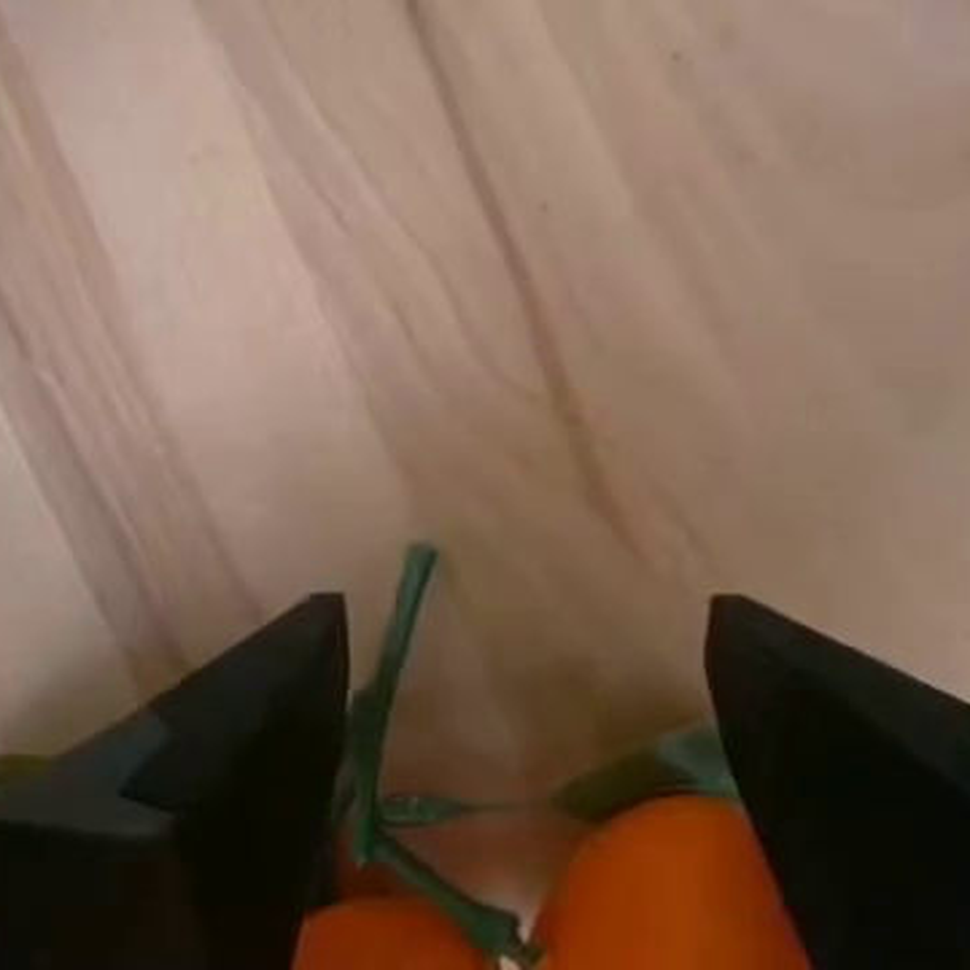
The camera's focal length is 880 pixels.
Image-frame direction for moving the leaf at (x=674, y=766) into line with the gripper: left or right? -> Left
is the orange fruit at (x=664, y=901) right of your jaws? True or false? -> True
